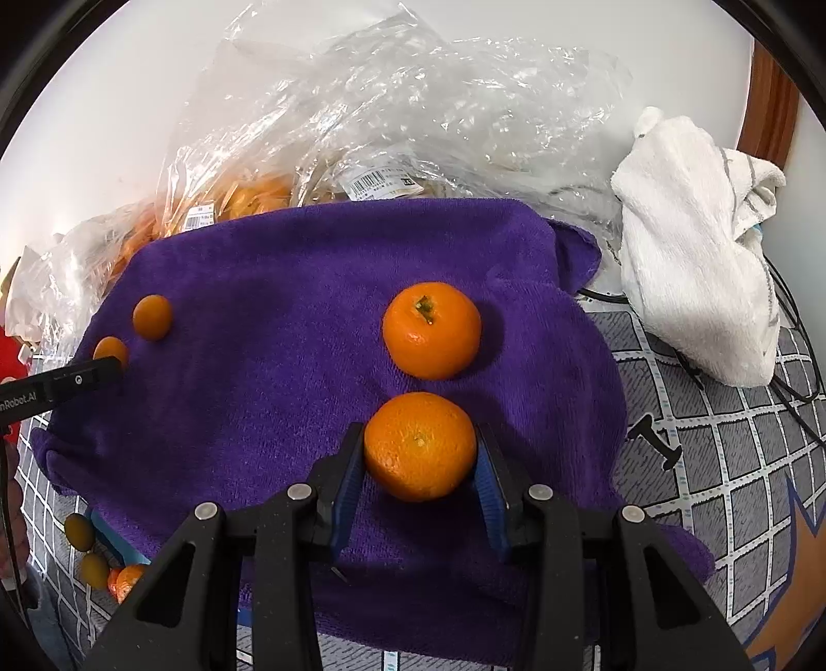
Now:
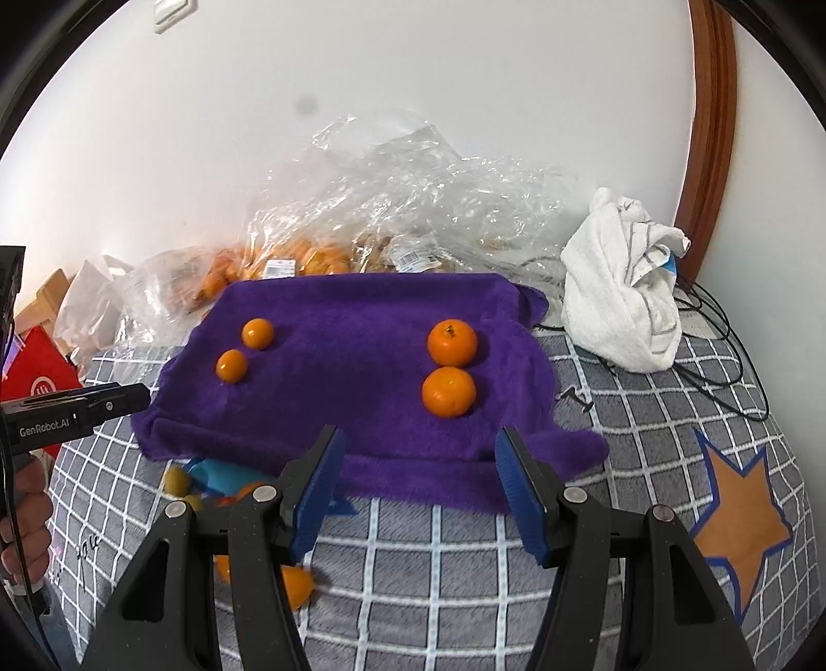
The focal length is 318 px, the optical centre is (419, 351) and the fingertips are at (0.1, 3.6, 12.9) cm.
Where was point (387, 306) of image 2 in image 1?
[332, 258]
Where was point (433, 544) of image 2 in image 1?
out of view
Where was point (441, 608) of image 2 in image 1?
out of view
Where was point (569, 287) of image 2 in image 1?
[634, 231]
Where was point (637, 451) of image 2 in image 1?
[725, 527]
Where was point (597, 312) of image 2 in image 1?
[691, 279]
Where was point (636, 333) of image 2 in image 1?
[754, 328]
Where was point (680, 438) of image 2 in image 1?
[772, 496]
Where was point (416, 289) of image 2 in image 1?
[377, 227]
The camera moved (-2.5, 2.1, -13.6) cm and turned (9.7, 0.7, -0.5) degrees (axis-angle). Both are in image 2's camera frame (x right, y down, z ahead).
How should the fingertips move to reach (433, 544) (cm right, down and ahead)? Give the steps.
Match in image 1: out of view, so can't triangulate
Depth ≈ 18.1 cm
Right of the camera ≈ 1.0 cm
Down from the camera ≈ 12.7 cm
From the fingertips = (right, down, depth) - fingertips = (1.0, 12.7, 18.1) - (0.1, 3.6, 12.9) = (0.9, 9.1, 5.2) cm
Between the fingers? no
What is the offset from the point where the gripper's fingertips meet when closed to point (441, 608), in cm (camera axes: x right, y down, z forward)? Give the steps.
Match in image 1: out of view, so can't triangulate
Depth ≈ 14.9 cm
Right of the camera ≈ 1.4 cm
Down from the camera ≈ 16.0 cm
From the fingertips = (right, down, depth) - fingertips = (1.4, 16.0, 14.9) - (0.1, 3.6, 12.9) = (1.3, 12.4, 2.0) cm
Between the fingers? no
